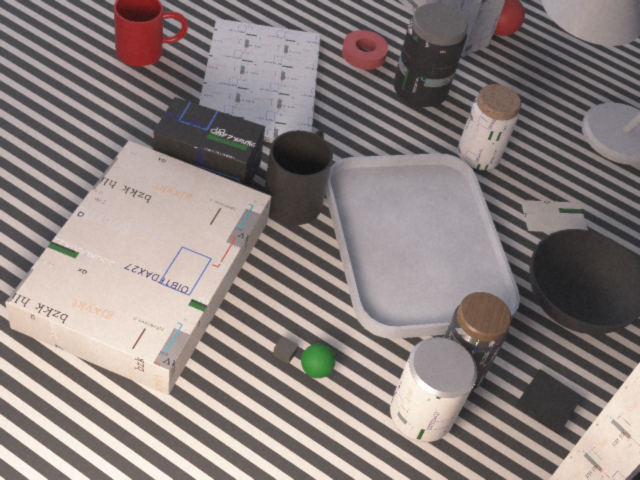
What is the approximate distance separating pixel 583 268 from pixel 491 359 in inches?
10.07

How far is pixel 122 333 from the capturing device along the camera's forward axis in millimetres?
1040

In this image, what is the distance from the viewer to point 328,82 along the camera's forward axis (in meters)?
1.416

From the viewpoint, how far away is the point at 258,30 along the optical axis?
145.2 cm

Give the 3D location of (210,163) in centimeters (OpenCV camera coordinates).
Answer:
(-13.9, -9.7, 121.2)

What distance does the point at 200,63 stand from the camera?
1.403 m

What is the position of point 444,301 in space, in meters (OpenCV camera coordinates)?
(0.156, 0.077, 1.191)

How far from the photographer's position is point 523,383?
3.728 feet

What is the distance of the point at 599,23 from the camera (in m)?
1.256

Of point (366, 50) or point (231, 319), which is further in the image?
point (366, 50)

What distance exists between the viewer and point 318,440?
3.455 feet

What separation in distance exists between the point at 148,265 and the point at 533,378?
0.472 metres

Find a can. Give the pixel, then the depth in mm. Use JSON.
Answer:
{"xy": [433, 389], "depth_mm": 986}

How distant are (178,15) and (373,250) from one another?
1.480 feet

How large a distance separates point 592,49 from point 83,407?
100.1 centimetres

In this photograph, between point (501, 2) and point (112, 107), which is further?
point (501, 2)

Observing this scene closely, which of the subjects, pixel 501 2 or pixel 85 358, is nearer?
pixel 85 358

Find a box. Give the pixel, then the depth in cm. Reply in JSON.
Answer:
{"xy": [141, 266], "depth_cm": 109.8}

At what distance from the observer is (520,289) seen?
48.19 inches
